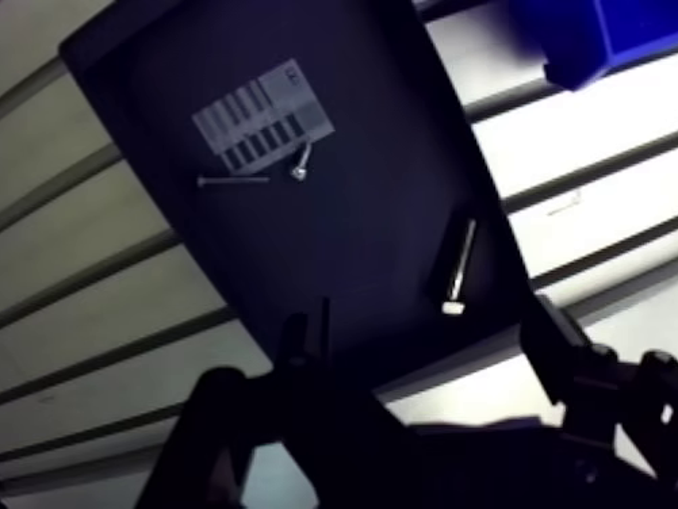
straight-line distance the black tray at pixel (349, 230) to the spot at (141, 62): 12.0 centimeters.
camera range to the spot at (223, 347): 27.5 centimeters.
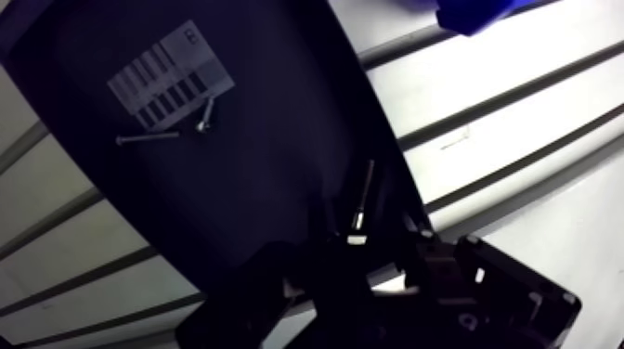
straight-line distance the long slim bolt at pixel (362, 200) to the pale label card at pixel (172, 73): 11.0 centimeters.
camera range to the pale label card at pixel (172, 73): 14.7 centimeters.
